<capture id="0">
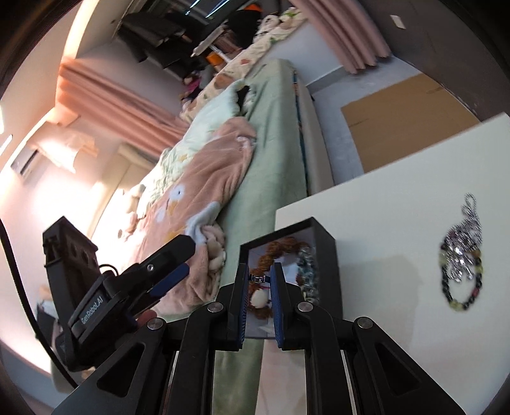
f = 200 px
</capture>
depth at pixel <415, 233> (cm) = 15
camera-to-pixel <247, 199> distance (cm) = 42
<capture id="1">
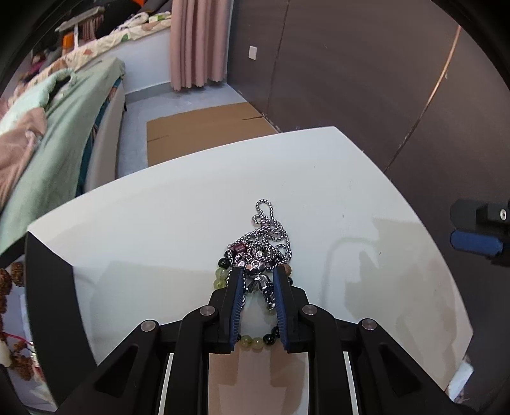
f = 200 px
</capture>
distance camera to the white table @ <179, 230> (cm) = 14
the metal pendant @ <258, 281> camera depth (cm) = 12
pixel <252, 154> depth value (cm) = 19
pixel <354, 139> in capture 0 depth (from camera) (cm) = 86
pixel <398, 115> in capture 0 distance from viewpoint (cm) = 69
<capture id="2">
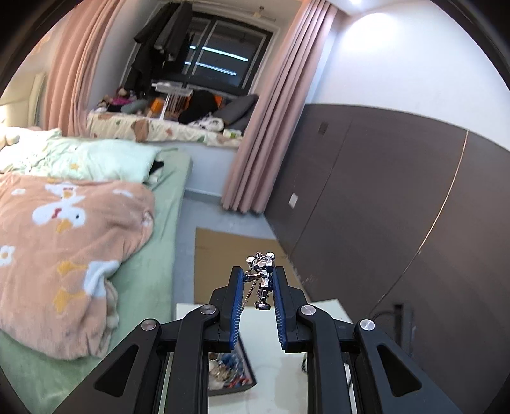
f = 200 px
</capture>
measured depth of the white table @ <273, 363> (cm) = 31
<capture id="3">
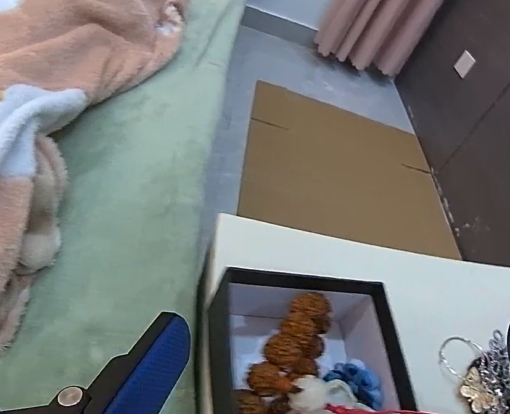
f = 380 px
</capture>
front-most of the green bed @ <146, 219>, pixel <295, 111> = green bed @ <146, 219>
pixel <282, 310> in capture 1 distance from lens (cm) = 8
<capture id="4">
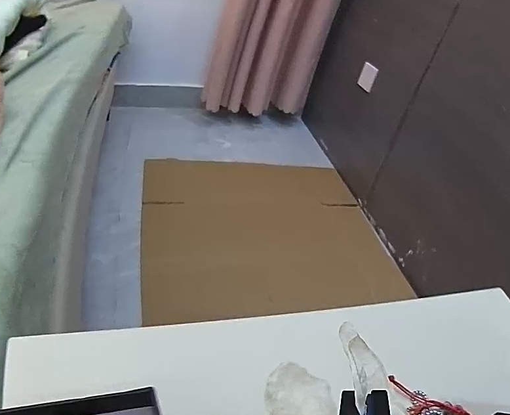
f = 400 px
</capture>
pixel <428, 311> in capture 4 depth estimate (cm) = 31
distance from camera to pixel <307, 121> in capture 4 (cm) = 174
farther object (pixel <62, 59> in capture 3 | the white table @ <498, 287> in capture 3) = white table @ <498, 287> in capture 3
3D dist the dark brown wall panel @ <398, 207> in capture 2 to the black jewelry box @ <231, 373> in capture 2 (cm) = 86
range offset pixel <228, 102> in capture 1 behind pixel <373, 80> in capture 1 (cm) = 74
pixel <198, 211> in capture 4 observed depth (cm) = 113
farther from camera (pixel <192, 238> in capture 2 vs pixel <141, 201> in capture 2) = pixel <192, 238> in capture 2
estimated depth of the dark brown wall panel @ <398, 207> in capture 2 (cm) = 70
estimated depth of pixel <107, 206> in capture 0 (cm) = 170
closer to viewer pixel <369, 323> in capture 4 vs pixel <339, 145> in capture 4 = pixel <369, 323> in capture 4
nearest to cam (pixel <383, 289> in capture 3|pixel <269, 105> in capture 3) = pixel <383, 289> in capture 3
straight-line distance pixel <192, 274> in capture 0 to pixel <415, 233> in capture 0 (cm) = 35
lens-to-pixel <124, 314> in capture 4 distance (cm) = 80
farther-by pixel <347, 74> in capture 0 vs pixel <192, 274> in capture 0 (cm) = 80
